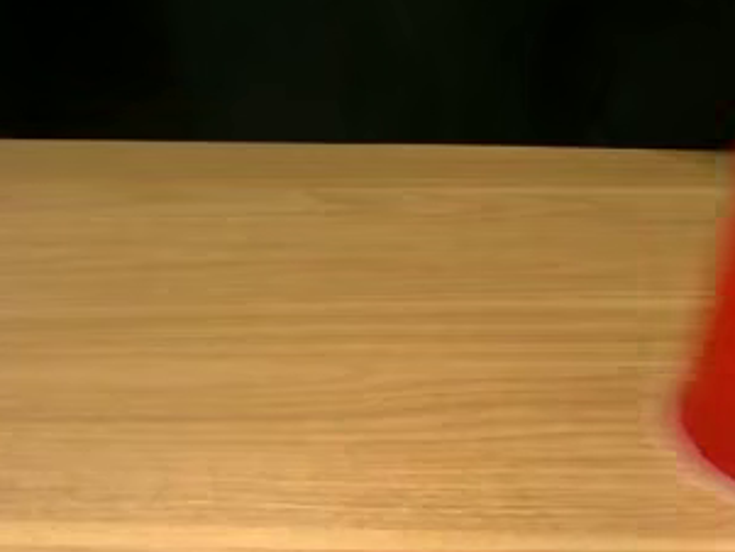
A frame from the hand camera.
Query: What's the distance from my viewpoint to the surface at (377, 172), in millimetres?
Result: 584 mm.
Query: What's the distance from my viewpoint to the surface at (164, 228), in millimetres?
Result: 527 mm.
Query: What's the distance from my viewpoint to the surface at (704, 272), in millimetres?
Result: 460 mm.
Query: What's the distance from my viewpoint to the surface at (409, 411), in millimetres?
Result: 374 mm.
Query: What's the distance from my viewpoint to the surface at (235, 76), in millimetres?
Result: 666 mm.
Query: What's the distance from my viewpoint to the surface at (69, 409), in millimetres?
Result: 389 mm.
